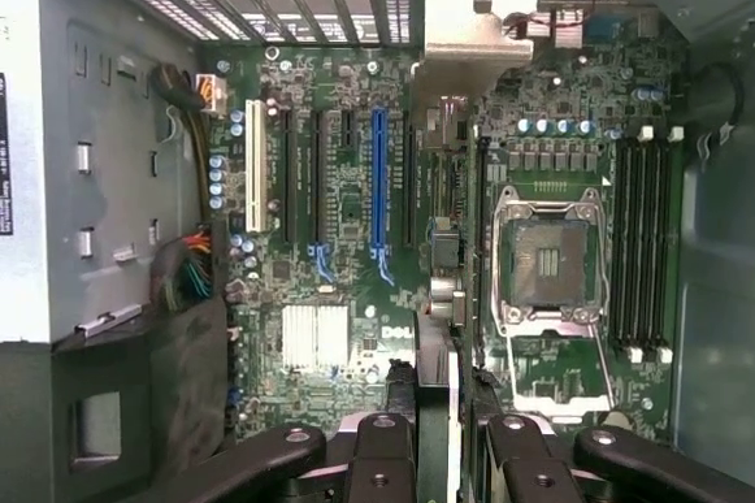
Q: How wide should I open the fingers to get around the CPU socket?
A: It's about 7.7 centimeters across.
